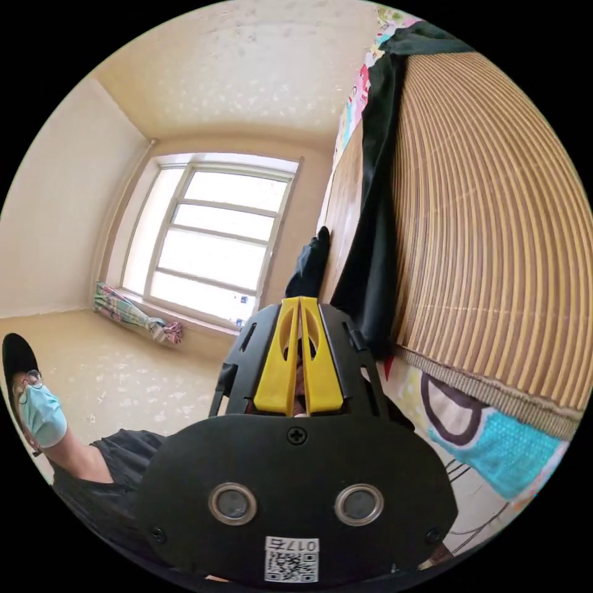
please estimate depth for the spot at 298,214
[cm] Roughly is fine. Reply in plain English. The camera is separated from the spot at 298,214 by 132 centimeters.
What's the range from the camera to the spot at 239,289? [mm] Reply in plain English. The z-distance from the camera to the spot at 239,289 is 1530 millimeters.
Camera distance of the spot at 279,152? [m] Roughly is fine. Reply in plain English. The depth of the spot at 279,152 is 1.26 meters.
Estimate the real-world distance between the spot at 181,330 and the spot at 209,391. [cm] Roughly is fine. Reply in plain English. The Euclidean distance from the spot at 181,330 to the spot at 209,391 measures 66 centimeters.
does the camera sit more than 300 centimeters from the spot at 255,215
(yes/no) No
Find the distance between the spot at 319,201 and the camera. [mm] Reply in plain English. In this image, the depth of the spot at 319,201 is roughly 1313 millimeters.
